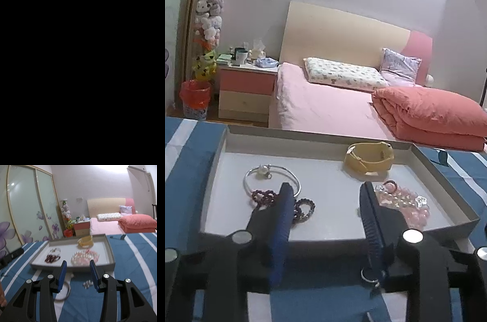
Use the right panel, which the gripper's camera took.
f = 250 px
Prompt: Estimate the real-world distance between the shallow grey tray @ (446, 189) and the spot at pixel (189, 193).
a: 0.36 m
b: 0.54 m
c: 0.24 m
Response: a

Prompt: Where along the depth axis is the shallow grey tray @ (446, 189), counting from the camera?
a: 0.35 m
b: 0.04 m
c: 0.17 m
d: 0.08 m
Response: a

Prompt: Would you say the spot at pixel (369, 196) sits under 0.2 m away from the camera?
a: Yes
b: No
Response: a

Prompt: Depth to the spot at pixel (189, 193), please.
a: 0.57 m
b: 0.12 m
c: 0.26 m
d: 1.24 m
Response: c

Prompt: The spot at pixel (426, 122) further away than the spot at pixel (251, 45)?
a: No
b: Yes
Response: a

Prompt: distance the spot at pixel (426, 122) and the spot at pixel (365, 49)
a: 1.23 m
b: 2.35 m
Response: a

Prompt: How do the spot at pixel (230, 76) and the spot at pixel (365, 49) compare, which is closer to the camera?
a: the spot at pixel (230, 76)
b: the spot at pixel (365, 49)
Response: a

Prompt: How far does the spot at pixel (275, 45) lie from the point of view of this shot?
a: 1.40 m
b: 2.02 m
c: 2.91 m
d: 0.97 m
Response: b

